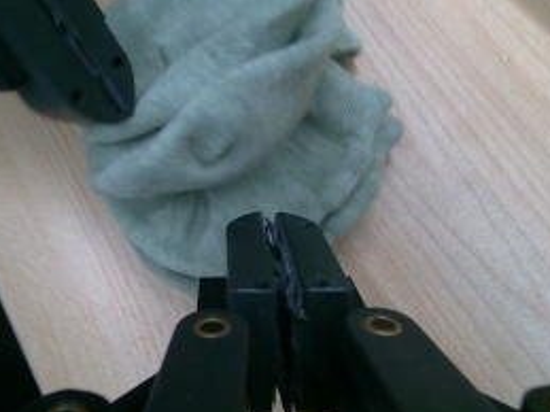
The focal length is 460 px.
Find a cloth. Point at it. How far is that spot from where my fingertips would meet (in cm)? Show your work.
Where the fingertips would meet: at (264, 253), depth ≈ 11.2 cm
Cloth: at (258, 132), depth ≈ 10.7 cm
Ahead = object depth − fingertip depth = 10.7 − 11.2 = -0.5 cm
Right of the fingertips ≈ -0.2 cm
Down from the fingertips ≈ -2.8 cm
Straight-line distance = √(ahead² + right² + down²) = √((-0.5)² + (-0.2)² + (-2.8)²) = 2.9 cm
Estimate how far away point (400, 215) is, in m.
0.126
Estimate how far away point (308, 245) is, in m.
0.082
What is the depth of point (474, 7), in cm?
13.9
